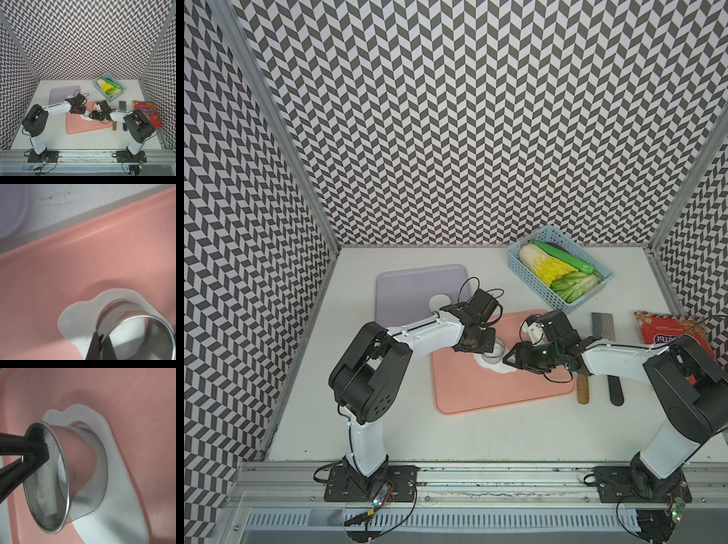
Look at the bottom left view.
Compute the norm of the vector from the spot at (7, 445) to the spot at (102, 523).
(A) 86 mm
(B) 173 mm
A

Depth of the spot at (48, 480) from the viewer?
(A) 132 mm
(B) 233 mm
A

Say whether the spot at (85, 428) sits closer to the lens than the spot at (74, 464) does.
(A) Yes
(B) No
B

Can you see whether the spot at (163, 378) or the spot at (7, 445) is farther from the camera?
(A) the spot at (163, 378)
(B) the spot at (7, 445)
B

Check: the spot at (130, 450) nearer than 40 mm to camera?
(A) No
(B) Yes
A

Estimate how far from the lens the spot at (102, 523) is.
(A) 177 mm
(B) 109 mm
B

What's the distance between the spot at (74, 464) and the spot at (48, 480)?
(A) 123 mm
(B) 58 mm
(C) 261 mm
B

